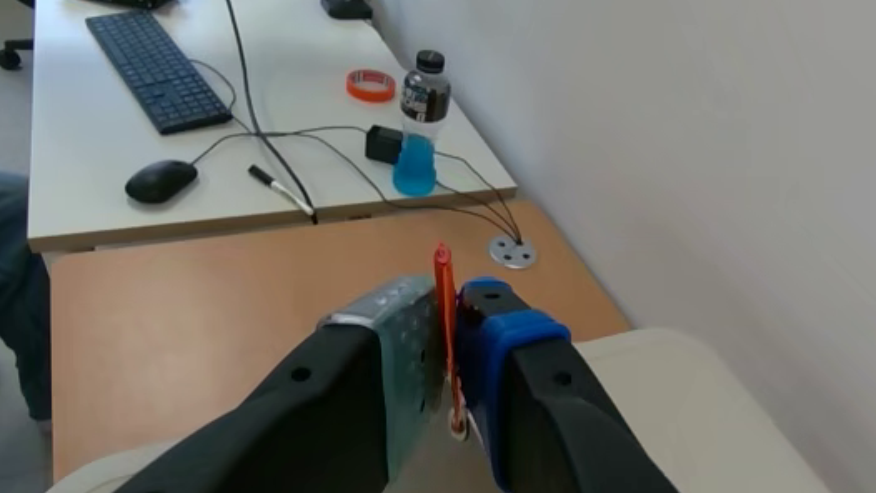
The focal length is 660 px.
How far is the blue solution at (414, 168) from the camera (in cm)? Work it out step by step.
True size ~ 9.3 cm
Opposite edges: (414, 135), (414, 195)
Size in pixels = 195 - 135 = 60 px
Depth = focal length * true size / size in pixels = 660 * 9.3 / 60 = 102.3 cm
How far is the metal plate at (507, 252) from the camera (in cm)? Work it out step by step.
True size ~ 7.3 cm
Opposite edges: (490, 247), (537, 259)
Size in pixels = sqrt((537 - 490)**2 + (259 - 247)**2) = 49 px
Depth = focal length * true size / size in pixels = 660 * 7.3 / 49 = 98.3 cm
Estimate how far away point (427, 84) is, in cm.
89.9
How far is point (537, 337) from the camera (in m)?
0.10
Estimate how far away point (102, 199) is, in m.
0.87
